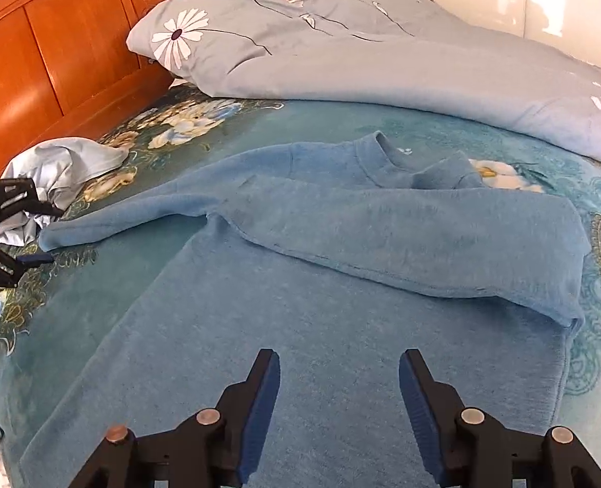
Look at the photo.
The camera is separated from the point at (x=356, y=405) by 0.154 m.
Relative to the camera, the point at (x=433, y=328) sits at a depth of 0.179 m.
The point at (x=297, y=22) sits 0.641 m from the camera.
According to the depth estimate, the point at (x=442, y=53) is 0.496 m from the camera.
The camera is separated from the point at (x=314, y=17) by 0.669 m.
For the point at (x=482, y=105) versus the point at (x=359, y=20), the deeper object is the point at (x=359, y=20).
